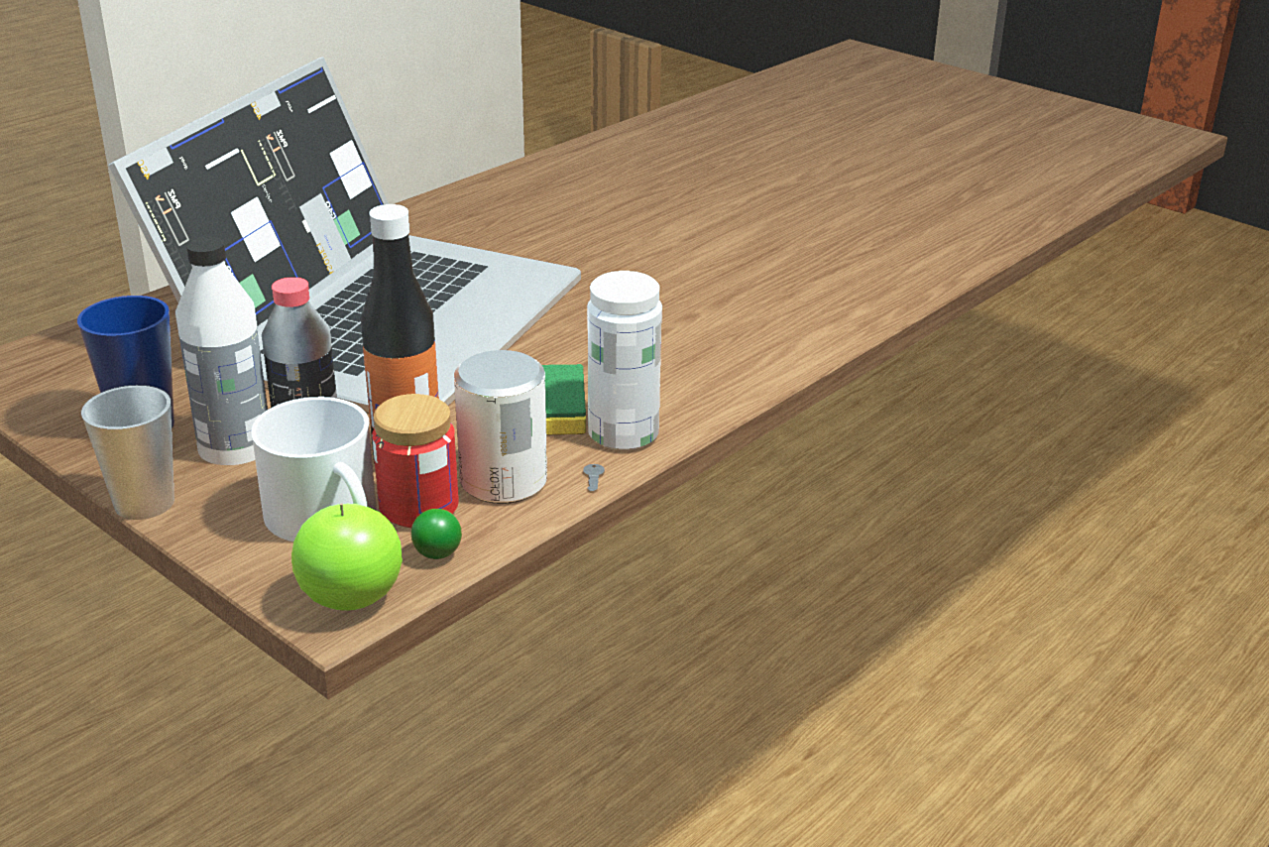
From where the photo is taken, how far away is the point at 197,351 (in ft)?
4.088

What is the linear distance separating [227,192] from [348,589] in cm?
54.5

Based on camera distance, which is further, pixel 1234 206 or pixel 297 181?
pixel 1234 206

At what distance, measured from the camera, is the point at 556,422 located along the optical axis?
1.342 metres

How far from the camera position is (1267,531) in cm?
266.0

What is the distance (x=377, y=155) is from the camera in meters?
2.591

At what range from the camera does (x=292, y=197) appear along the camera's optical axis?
1549 mm

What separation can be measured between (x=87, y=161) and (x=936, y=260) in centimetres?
307.5

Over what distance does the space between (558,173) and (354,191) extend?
1.095ft

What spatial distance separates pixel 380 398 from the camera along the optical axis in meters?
1.255

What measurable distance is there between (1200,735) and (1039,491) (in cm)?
64.9

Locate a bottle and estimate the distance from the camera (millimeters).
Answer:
[220, 356], 1248 millimeters

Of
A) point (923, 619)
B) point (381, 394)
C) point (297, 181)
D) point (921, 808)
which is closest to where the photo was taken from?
point (381, 394)

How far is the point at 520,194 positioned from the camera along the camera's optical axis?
1825mm

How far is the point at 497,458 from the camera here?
122.9 centimetres

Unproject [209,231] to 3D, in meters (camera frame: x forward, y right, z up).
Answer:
(1.442, -0.407, 0.184)

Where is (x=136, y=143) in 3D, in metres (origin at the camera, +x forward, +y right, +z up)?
(2.238, -0.741, 0.417)

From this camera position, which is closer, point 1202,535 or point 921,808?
point 921,808
